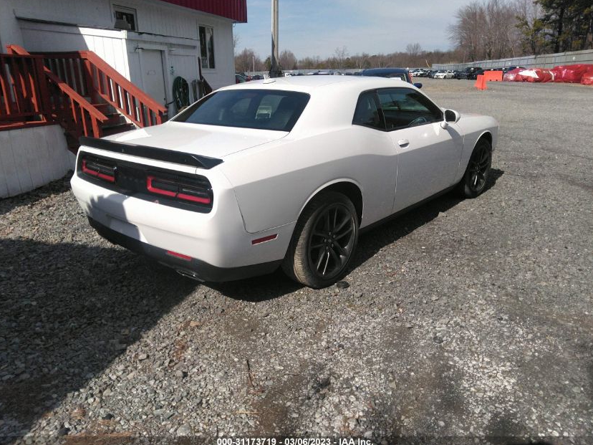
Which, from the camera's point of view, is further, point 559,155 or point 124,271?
point 559,155

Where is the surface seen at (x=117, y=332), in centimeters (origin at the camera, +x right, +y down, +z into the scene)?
(-119, 74, 305)

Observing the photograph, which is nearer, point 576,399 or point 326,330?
point 576,399

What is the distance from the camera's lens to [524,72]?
40.5 metres

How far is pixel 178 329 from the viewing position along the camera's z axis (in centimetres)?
312

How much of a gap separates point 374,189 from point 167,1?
1007 cm

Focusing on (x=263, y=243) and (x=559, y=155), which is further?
(x=559, y=155)

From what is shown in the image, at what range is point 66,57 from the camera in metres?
7.38

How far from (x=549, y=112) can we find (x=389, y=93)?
574 inches

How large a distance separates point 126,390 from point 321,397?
1.07 meters

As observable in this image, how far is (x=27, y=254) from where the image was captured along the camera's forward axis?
424 centimetres

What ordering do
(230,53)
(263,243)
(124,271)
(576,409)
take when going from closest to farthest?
(576,409) < (263,243) < (124,271) < (230,53)

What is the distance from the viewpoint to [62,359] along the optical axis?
109 inches

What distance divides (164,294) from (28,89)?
487 cm

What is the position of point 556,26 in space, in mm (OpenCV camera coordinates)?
(36266, -27226, 63470)

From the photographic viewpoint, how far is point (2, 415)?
2306 millimetres

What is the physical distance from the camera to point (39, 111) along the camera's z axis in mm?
6489

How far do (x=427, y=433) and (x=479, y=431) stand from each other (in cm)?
26

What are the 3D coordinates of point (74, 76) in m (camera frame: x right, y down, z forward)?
(-3.72, -2.44, 7.66)

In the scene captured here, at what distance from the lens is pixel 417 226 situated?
506 cm

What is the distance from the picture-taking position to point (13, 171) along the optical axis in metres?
5.83

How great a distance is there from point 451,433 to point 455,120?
11.9ft

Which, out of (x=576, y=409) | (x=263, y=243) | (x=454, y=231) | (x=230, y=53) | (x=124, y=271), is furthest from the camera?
(x=230, y=53)
